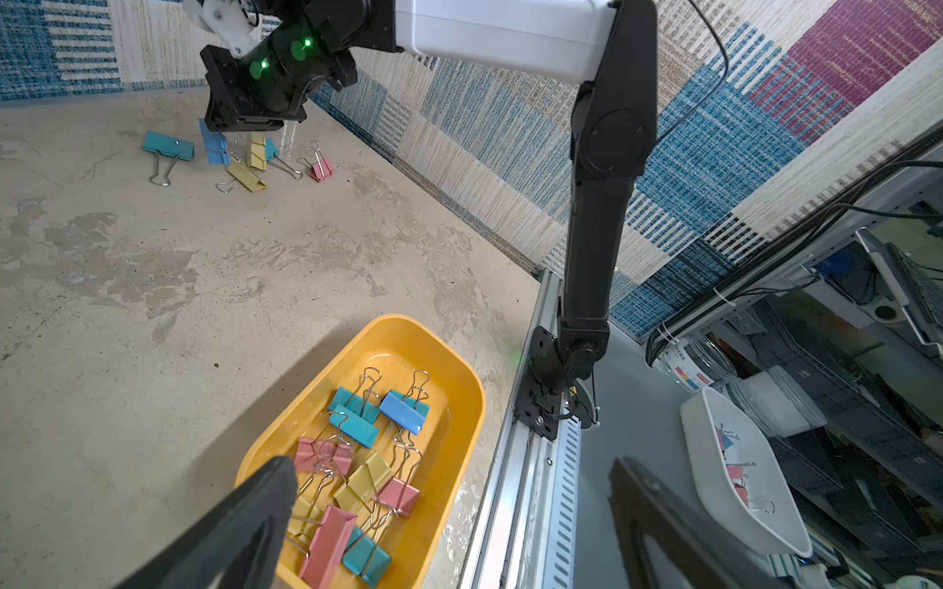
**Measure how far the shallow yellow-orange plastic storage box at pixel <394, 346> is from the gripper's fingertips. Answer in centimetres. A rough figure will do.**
34 cm.

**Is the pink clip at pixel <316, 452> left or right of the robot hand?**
Left.

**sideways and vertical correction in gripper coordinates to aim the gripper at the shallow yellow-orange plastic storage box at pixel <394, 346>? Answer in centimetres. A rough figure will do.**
Left by 8 cm / down by 17 cm.

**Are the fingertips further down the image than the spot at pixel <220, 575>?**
Nope.

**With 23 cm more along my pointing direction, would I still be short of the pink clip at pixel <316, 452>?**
Nope.

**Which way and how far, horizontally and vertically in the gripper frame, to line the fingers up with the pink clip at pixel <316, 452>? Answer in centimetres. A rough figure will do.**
Left by 13 cm / down by 18 cm.

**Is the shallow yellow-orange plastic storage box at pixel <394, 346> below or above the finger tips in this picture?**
Above.

